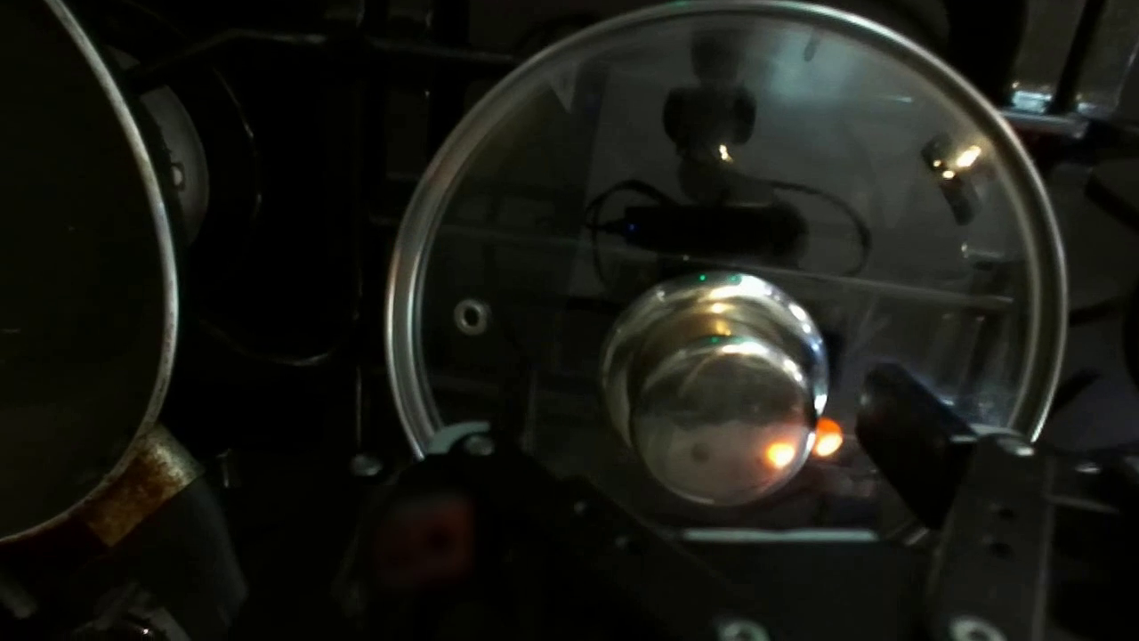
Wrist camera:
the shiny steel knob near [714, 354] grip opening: 6 centimetres.
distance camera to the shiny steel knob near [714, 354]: 15 centimetres.
